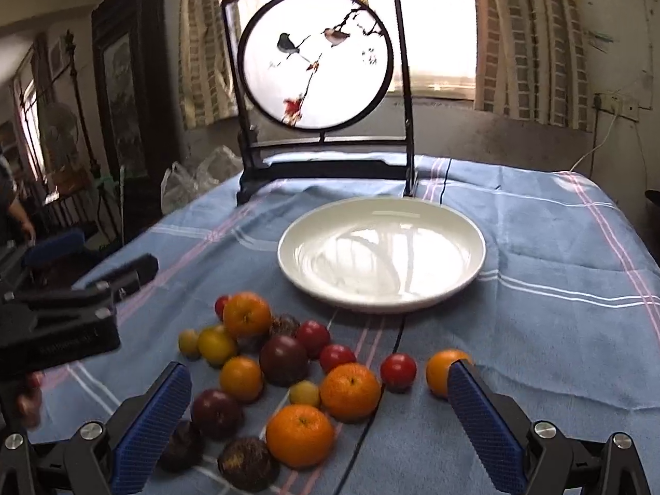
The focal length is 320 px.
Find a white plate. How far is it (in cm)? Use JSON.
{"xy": [371, 253], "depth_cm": 40.6}
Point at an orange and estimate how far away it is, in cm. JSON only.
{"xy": [299, 434], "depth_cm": 18.3}
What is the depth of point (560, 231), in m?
0.402
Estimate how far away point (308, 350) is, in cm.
27.5
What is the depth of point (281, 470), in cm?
19.1
